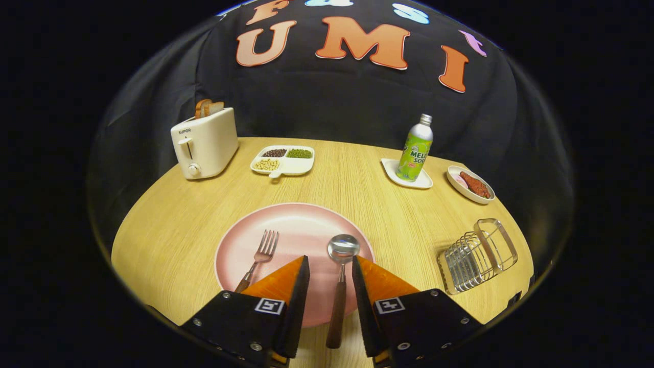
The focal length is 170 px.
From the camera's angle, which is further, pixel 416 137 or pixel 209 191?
pixel 416 137

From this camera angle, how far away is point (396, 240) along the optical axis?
0.24m

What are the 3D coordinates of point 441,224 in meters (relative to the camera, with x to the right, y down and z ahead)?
(0.223, 0.078, 0.278)

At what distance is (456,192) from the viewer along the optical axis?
37.9 centimetres

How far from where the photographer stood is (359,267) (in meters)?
0.12

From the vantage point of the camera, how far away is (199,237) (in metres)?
0.20

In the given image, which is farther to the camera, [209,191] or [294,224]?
[209,191]

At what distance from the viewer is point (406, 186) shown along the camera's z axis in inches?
15.06

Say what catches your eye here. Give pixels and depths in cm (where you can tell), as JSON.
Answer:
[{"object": "white coaster", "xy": [420, 183], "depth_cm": 39.3}, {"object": "small dish", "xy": [470, 185], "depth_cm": 38.7}, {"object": "green bottle", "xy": [415, 149], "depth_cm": 33.9}, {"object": "white toaster", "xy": [205, 143], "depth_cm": 26.9}, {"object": "wooden worktop", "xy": [168, 225]}]

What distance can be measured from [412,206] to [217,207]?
39.1cm

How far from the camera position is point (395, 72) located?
43.5cm

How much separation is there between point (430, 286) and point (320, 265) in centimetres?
16.3

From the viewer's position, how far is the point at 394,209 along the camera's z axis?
311 millimetres

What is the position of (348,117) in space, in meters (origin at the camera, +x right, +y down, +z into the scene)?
(0.069, -0.328, 0.591)

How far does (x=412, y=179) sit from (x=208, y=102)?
1.912 feet

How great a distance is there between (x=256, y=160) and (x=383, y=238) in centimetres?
36.0

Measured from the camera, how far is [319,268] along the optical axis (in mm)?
191

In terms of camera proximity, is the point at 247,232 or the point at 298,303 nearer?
the point at 298,303
